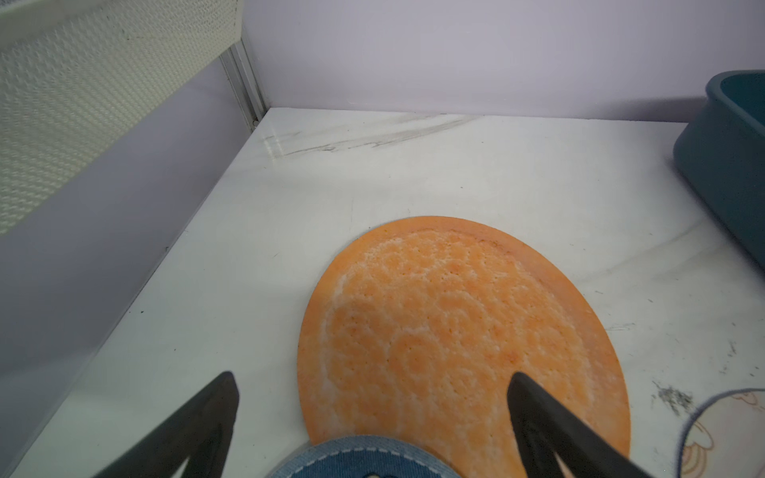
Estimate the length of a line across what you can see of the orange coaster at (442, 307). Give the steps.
True size: about 21.4 cm
Edges: (298, 347), (612, 347)
Apparent size = 612 - 298 = 314 px
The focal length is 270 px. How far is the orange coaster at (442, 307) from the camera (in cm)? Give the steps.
Distance = focal length * true size / apparent size = 270 * 21.4 / 314 = 18.4 cm
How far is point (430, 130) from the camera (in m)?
0.351
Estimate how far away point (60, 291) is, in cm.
20.4
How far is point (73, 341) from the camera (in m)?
0.206
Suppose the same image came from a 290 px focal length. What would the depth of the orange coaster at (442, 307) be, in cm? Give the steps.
Distance = focal length * true size / apparent size = 290 * 21.4 / 314 = 19.8 cm
